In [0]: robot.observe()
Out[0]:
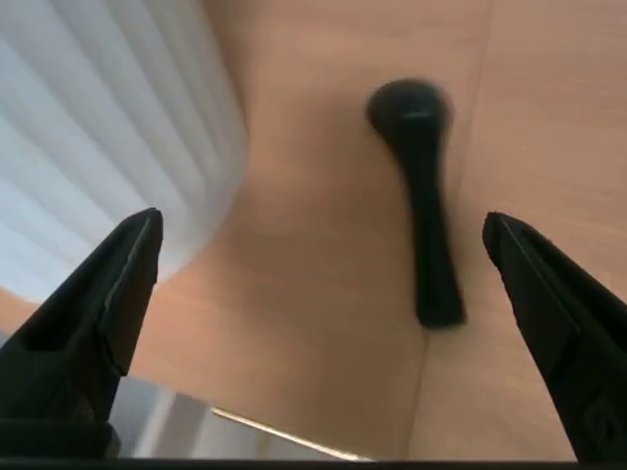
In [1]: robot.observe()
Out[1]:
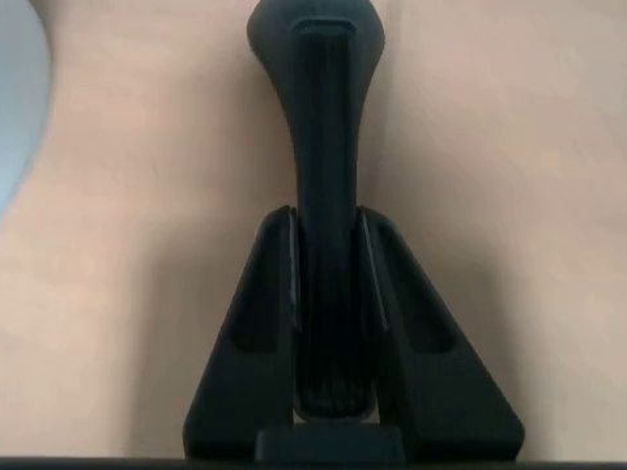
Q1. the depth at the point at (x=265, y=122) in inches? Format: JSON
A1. {"answer_in": 6.3}

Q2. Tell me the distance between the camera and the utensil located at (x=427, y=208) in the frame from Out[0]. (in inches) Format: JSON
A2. {"answer_in": 8.6}

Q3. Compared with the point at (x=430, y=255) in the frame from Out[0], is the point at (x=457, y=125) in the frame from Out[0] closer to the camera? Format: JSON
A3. {"answer": false}

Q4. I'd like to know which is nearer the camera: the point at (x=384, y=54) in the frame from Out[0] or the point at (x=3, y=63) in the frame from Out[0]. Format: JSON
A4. {"answer": "point at (x=3, y=63) in the frame from Out[0]"}

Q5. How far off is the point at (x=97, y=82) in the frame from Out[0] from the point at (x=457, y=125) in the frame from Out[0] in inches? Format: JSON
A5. {"answer_in": 7.6}

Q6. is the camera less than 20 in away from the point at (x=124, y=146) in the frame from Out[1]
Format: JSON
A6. {"answer": true}

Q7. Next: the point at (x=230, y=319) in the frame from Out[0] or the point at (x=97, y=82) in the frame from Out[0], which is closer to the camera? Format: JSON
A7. {"answer": "point at (x=97, y=82) in the frame from Out[0]"}

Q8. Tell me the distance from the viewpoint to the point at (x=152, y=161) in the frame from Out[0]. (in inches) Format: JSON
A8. {"answer_in": 7.1}

